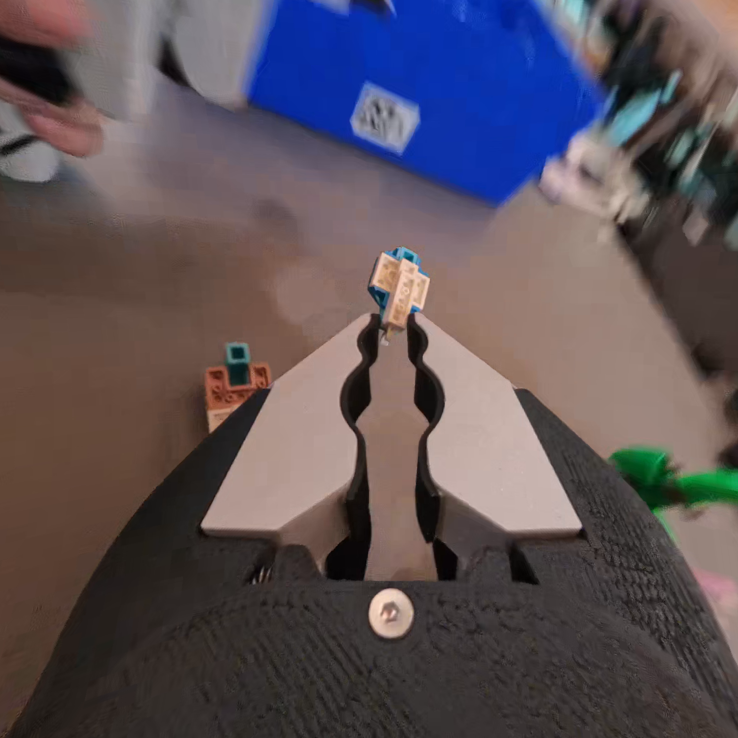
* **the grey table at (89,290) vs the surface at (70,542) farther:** grey table at (89,290)
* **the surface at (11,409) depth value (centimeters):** 13.1
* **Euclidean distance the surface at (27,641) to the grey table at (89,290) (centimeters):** 11.4
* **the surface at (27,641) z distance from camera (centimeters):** 11.2
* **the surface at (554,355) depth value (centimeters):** 27.1
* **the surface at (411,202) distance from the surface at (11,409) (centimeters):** 24.8
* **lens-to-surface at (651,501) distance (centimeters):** 20.4
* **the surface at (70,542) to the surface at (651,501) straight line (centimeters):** 26.1
